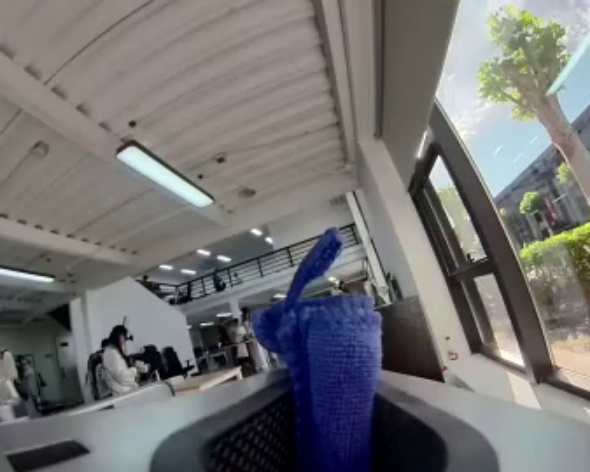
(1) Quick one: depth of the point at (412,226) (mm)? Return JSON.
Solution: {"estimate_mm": 2211}
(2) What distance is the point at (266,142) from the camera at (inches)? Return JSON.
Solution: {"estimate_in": 110.0}
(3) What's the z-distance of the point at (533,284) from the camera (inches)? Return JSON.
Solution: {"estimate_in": 39.8}
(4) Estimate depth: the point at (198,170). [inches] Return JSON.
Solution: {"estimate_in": 114.8}
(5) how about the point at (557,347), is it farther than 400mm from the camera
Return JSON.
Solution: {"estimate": true}
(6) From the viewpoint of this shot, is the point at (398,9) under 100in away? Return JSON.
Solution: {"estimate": true}
